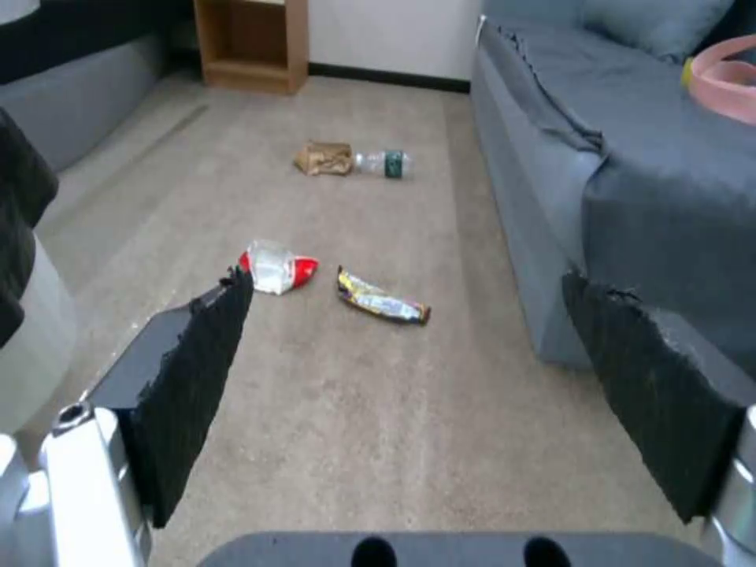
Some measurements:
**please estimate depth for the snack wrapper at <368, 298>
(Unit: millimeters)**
779 millimeters

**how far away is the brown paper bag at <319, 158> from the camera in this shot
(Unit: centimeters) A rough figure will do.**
117 centimeters

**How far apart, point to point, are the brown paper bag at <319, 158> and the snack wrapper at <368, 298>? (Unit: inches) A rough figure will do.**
21 inches

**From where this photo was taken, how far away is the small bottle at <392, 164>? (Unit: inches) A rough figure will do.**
46 inches

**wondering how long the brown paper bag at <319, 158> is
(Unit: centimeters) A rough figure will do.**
18 centimeters

